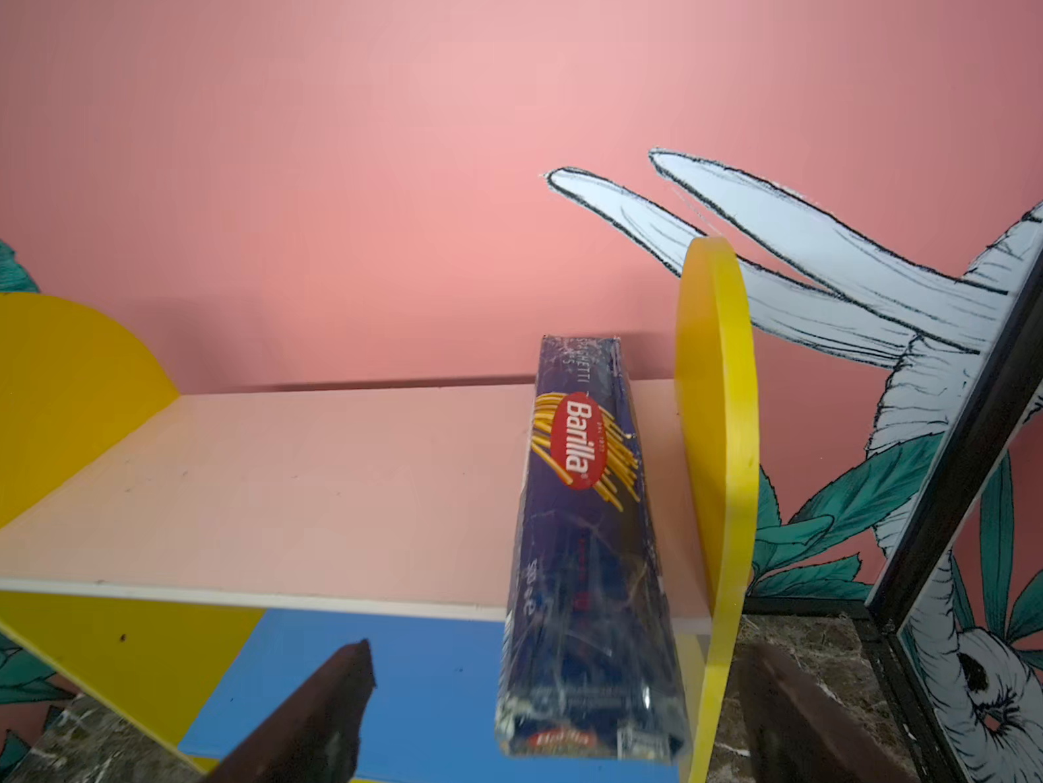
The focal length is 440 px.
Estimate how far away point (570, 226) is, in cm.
43.0
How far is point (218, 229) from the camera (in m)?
0.466
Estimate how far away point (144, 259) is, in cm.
49.2
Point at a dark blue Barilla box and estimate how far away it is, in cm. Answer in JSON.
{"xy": [581, 521], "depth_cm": 20.7}
